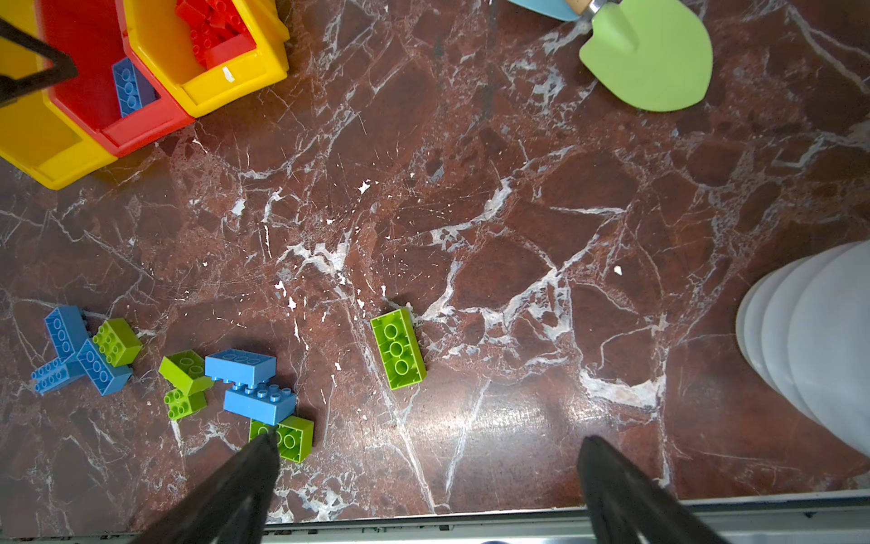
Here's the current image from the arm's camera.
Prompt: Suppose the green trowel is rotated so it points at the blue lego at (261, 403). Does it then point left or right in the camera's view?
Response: Left

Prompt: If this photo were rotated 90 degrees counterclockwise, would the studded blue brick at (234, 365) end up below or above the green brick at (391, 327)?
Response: Below

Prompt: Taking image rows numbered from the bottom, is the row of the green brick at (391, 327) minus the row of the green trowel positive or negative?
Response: Negative

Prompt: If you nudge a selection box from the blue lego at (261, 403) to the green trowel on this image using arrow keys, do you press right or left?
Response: Right

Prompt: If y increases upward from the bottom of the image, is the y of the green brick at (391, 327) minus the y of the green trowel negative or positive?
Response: Negative

